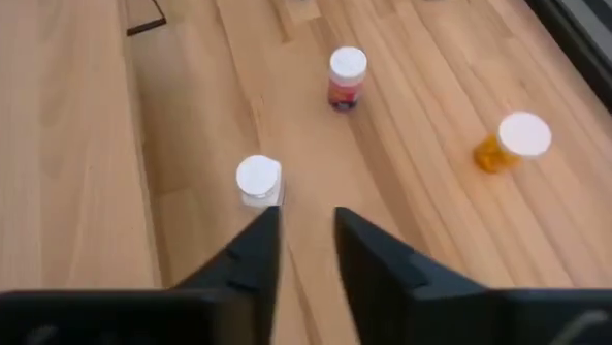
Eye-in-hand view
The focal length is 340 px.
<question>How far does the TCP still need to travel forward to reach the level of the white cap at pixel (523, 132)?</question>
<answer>207 mm</answer>
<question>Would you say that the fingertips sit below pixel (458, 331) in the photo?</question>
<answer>No</answer>
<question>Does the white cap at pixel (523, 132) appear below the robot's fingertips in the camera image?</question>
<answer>No</answer>
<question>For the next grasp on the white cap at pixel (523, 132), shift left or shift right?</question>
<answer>Right</answer>
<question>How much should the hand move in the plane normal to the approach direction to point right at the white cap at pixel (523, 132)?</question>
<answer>Right: 219 mm, down: 28 mm</answer>
